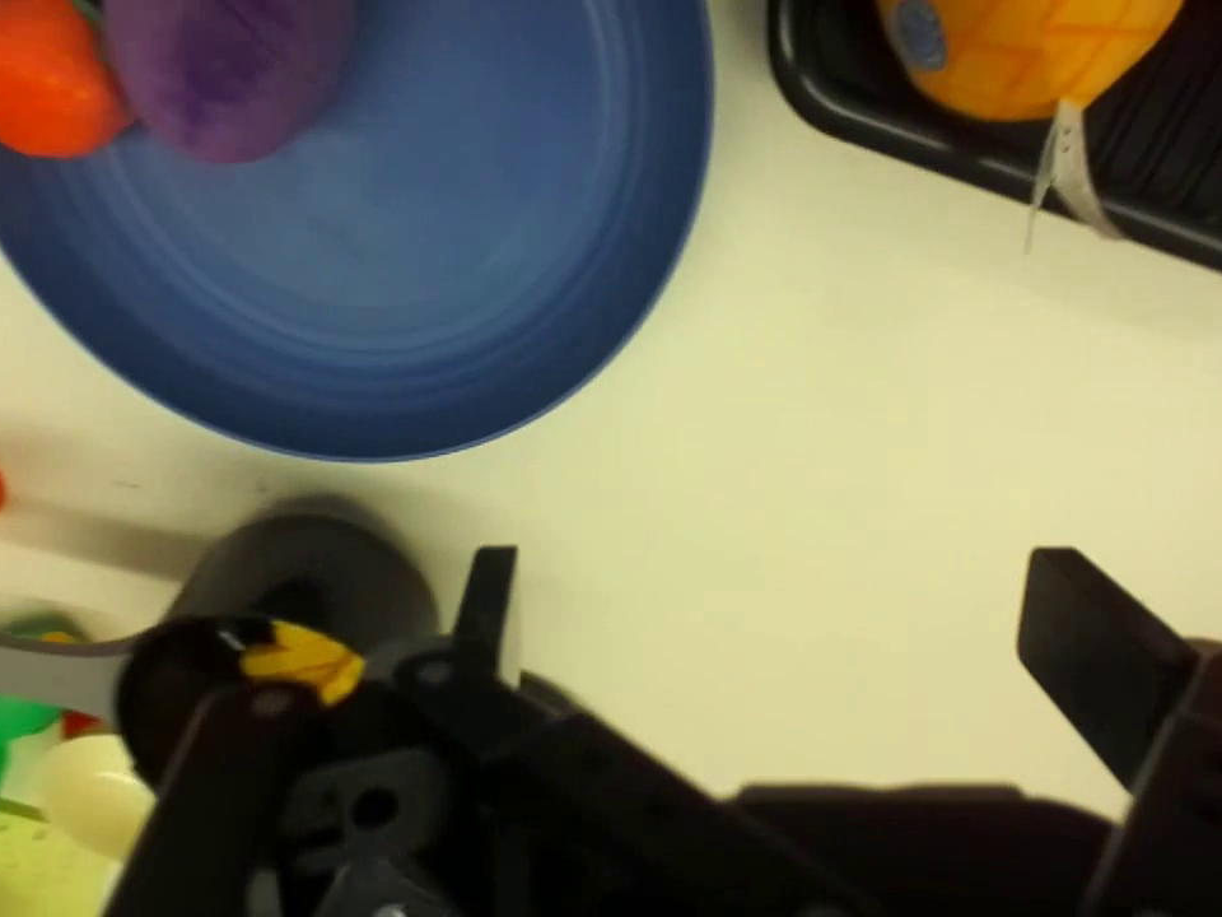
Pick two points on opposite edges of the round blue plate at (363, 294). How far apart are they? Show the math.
Physical span ≈ 23.4 cm
Edge pixels: (37, 296), (704, 168)
Apparent span = √((704 − 37)² + (296 − 168)²) = 679 px
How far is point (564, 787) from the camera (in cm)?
8.8
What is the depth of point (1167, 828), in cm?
8.1
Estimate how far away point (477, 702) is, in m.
0.11
